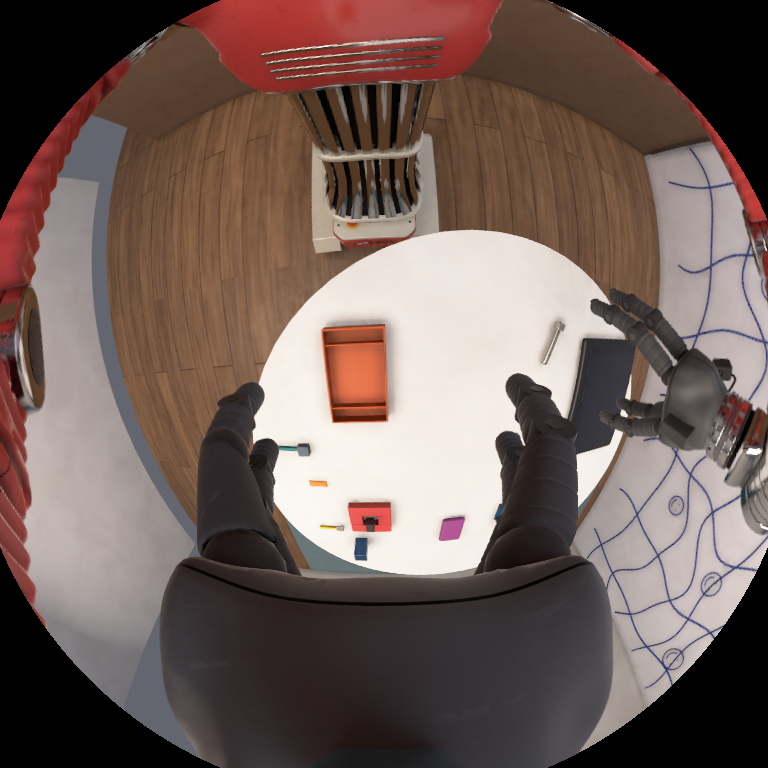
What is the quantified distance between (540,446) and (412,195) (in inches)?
32.68

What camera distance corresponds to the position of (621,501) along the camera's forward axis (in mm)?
1287

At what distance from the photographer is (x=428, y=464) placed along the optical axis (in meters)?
0.452

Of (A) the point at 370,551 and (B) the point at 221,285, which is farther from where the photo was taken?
(B) the point at 221,285

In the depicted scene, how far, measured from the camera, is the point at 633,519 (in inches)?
42.78

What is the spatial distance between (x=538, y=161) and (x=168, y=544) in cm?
413.7

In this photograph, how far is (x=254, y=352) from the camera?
44.04 inches

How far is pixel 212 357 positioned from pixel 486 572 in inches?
56.95

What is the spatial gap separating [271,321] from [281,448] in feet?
2.705

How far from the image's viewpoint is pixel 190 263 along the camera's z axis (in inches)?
36.66

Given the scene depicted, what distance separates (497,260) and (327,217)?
75.2 centimetres

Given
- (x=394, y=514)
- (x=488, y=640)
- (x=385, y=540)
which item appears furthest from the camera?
(x=385, y=540)

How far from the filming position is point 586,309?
338 mm

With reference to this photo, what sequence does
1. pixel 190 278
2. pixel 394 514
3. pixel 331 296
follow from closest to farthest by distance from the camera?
pixel 331 296 → pixel 394 514 → pixel 190 278

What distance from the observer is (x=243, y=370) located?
3.781 feet

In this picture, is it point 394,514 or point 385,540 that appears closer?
point 394,514

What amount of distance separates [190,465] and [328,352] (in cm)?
184.2

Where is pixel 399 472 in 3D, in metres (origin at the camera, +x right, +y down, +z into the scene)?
(0.030, 0.169, 0.459)

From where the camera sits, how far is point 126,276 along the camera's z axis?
2.964ft

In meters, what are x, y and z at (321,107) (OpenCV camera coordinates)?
(-0.100, -0.445, 0.217)

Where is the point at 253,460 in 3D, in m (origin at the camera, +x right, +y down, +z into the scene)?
(-0.069, 0.041, 0.117)

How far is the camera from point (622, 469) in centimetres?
135.5

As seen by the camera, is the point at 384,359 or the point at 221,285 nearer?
the point at 384,359
